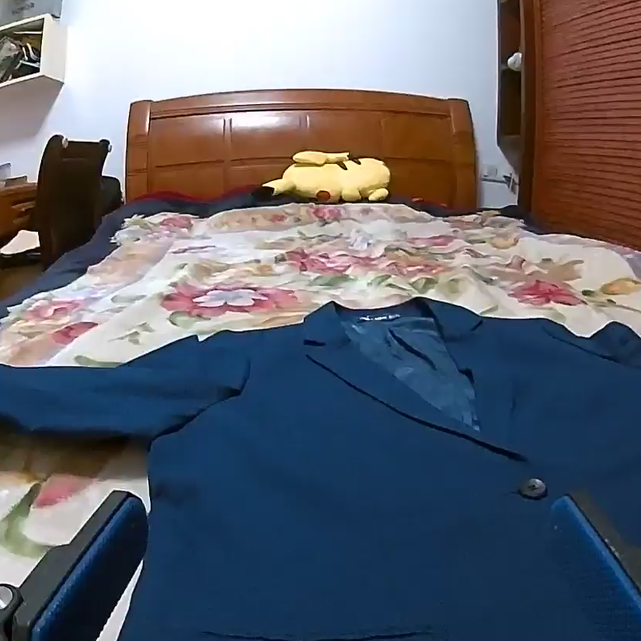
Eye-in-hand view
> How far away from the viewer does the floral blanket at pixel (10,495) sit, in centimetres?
25 centimetres or so.
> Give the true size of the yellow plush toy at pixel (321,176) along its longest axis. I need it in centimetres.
That's around 36 centimetres.
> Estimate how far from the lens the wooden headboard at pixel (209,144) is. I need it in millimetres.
It's roughly 1592 millimetres from the lens.
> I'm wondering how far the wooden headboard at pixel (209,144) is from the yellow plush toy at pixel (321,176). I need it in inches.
approx 18 inches
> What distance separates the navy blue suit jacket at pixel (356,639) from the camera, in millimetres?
Its depth is about 169 millimetres.
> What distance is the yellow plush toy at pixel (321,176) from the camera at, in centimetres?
152 centimetres or so.
